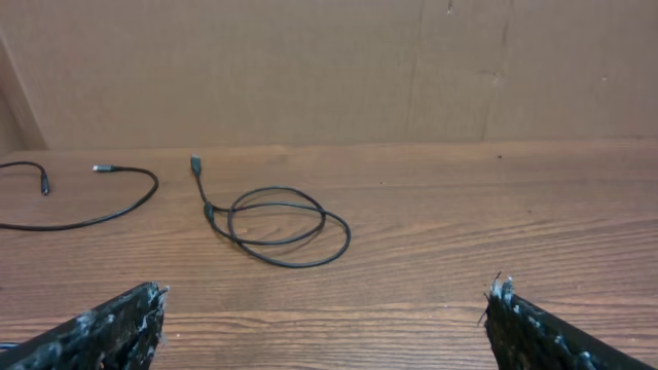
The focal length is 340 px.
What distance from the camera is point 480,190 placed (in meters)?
0.471

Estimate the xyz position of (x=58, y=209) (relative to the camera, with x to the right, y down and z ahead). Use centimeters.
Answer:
(-36.4, 3.1, 44.2)

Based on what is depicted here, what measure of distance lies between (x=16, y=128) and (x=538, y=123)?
0.954 meters

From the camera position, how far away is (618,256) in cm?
35.4

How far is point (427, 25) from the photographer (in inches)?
21.07

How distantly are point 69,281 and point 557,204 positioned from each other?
57.9 centimetres

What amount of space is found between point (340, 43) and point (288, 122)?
0.162 meters

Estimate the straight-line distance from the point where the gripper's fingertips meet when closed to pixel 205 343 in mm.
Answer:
223

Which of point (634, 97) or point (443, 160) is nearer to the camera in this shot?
point (443, 160)

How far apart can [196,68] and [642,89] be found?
2.582 ft

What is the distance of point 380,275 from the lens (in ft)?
1.094

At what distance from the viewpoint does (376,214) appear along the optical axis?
16.77 inches

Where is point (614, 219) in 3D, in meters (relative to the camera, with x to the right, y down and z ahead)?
(0.353, 0.042, 0.410)

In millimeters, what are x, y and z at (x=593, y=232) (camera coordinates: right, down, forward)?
(310, 55, 389)

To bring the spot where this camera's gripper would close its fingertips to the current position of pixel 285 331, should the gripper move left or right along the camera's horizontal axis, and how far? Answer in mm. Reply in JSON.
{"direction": "left", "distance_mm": 37}

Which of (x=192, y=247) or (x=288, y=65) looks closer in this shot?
(x=192, y=247)

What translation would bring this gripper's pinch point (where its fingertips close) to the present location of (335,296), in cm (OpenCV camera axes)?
(0.6, 7.0, 21.6)

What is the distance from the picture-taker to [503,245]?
370 millimetres

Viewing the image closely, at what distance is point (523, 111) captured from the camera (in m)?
0.610

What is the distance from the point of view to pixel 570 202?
0.443 m

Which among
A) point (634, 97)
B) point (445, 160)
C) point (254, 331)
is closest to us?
point (254, 331)

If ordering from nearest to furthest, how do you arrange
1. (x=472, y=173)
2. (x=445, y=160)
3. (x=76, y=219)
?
(x=76, y=219)
(x=472, y=173)
(x=445, y=160)

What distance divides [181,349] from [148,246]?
154mm

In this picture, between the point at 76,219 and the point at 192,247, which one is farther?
the point at 76,219

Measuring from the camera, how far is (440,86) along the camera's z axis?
0.583 m

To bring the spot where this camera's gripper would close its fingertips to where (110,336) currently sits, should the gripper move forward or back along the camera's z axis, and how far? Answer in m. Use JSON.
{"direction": "back", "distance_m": 0.022}
